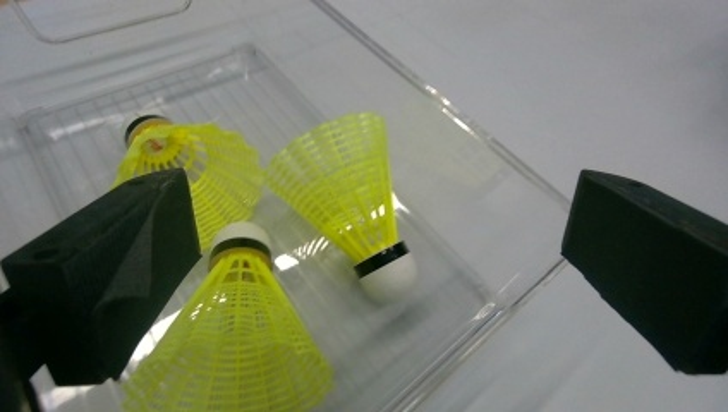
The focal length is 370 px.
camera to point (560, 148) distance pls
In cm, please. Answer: 25.5cm
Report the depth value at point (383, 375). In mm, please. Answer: 163mm
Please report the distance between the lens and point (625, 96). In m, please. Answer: 0.296m
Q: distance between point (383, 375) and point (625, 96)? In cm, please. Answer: 29.0cm
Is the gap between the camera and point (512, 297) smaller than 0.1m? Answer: no
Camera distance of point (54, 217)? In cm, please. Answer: 18.6cm
